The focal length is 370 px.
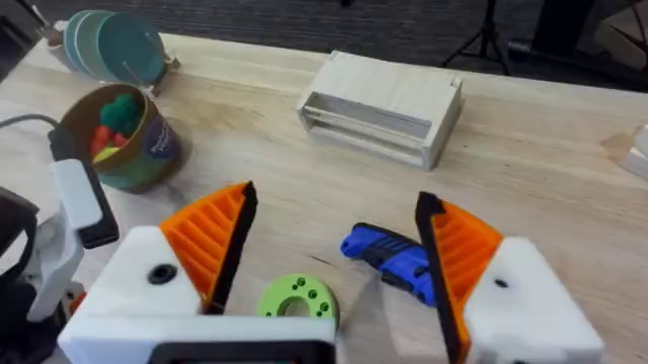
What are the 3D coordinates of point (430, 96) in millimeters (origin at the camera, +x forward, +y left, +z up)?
(445, -123, 96)

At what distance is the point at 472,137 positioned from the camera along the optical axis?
46.7 cm

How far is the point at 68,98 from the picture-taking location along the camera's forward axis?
0.70m

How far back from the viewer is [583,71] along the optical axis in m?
1.41

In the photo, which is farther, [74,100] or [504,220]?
[74,100]

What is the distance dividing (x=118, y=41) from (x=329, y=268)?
1.602 ft

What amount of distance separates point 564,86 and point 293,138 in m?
0.36

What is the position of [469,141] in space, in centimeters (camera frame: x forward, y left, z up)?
(46.6, -17.7, 4.4)

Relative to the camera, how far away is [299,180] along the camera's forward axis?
49.4 centimetres

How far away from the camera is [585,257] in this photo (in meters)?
0.37

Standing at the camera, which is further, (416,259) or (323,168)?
(323,168)

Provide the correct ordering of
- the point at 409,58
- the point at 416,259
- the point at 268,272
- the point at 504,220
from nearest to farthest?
the point at 416,259 < the point at 504,220 < the point at 268,272 < the point at 409,58

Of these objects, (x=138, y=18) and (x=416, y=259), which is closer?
(x=416, y=259)

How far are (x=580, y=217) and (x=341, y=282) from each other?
0.27 meters

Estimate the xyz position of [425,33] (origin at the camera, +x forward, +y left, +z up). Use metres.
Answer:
(1.792, -0.470, 0.691)

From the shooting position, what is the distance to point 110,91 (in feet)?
1.73

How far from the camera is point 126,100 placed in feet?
1.62

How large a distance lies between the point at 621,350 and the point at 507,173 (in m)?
0.20

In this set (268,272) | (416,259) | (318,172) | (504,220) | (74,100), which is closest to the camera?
(416,259)

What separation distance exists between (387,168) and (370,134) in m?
0.05

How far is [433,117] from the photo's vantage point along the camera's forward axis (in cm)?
42.9

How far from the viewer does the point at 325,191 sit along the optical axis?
0.48 meters

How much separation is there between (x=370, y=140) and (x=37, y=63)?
0.75 metres
